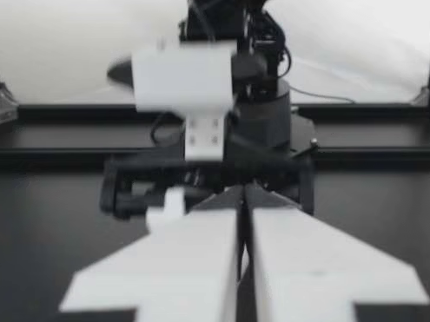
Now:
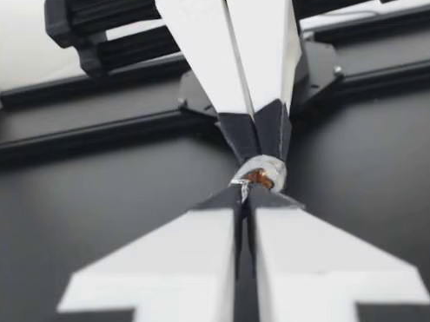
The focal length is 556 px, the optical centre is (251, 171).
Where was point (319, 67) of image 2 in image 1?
[299, 136]
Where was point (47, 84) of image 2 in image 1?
[61, 106]
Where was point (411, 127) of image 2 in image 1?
[365, 196]
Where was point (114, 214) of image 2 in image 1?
[112, 223]
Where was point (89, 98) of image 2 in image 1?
[98, 125]
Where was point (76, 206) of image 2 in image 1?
[79, 211]
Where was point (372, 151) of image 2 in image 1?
[331, 209]
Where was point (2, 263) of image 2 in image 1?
[10, 245]
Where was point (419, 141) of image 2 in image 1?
[369, 208]
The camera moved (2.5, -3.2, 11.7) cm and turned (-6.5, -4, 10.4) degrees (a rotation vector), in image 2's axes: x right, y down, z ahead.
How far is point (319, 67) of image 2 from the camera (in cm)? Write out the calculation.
Match in image 1: (299, 136)
Lens distortion: small
With the camera's turn undone = (299, 136) rotated by (6.5, 4, -10.4) degrees = (326, 60)
Disparity in x = 326 - 319 = 7 px, too small to triangulate
Estimated depth ≈ 66.6 cm
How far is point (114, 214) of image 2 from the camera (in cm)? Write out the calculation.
Match in image 1: (112, 223)
Lens distortion: small
With the camera's turn undone = (112, 223) rotated by (6.5, 4, -10.4) degrees = (159, 180)
Disparity in x = 159 - 114 = 45 px
Pixels from centre = 159 - 251 = -92 px
Depth = (focal length · move right - pixels from centre · move ahead) / disparity = (556 · 2.5 - (-92) · 11.7) / 45 = (1390 - (-1076.4)) / 45 = 2466.4 / 45 = 54.8 cm
